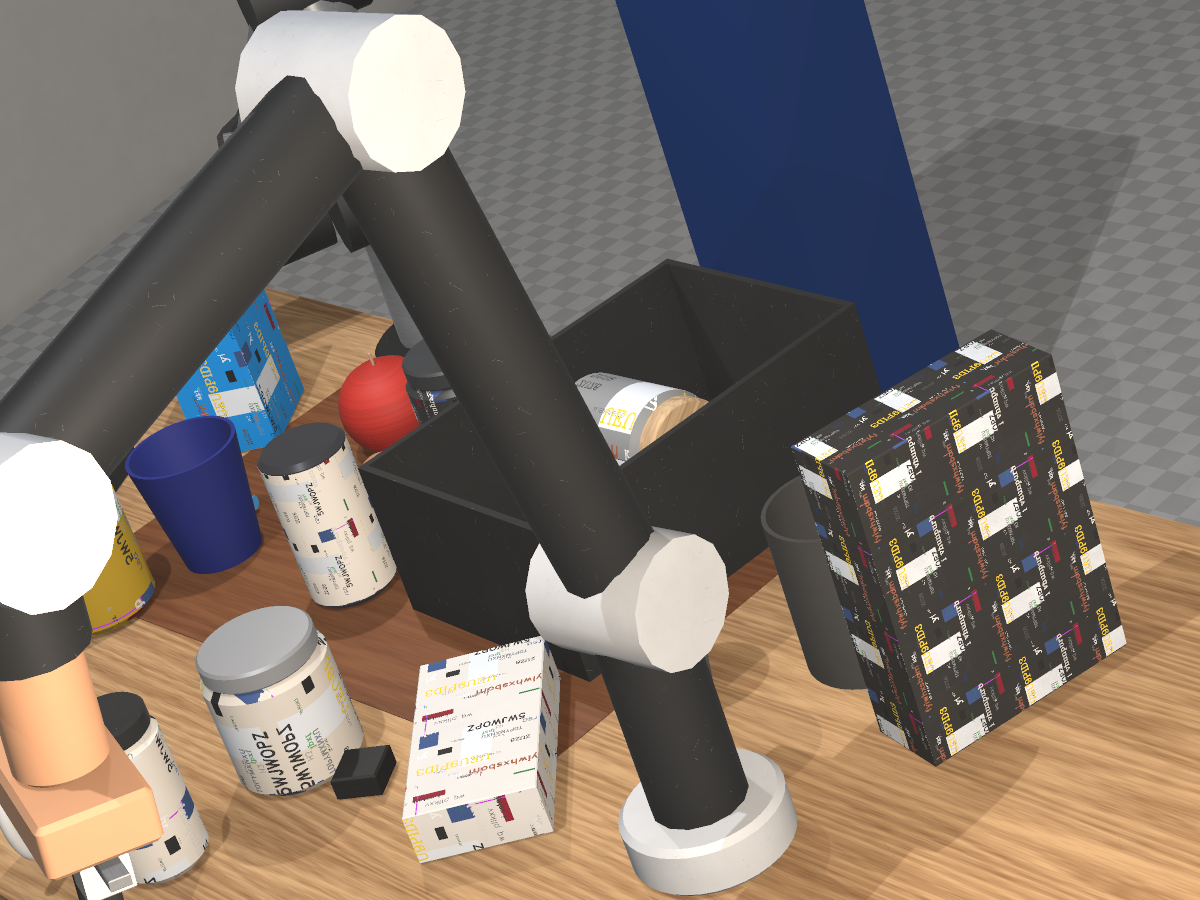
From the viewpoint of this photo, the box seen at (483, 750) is 6.1 ft away.
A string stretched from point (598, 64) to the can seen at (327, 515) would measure 10.9 ft.
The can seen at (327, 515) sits 6.9 ft from the camera.
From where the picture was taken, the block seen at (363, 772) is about 6.3 ft away.
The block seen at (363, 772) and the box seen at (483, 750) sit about 0.3 ft from each other.
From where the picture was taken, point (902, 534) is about 5.6 ft away.
